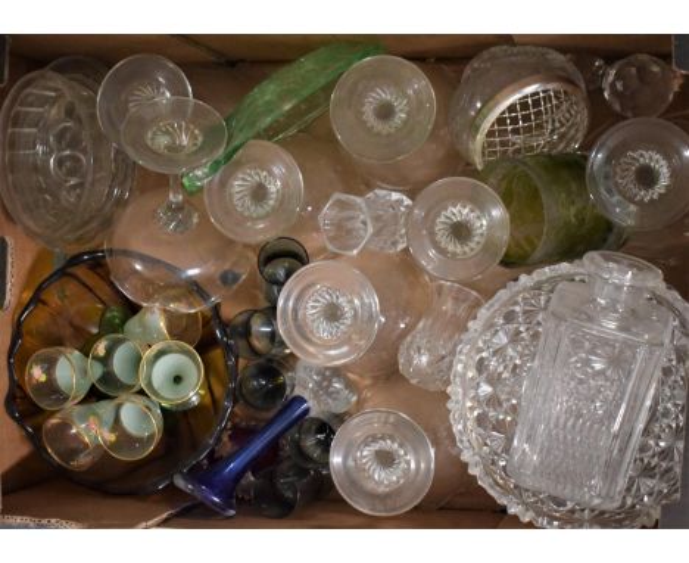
Give an estimate of the overall length of the glass goblet at [174, 215]. In the real world, the longest dimension of the glass goblet at [174, 215] is about 0.190 m.
Would you say the amber glass bowl at [78, 330] is wider than 0.5 m? (Y/N) N.
The glass goblet at [174, 215] width? Measured across, the glass goblet at [174, 215] comes to 0.115 m.
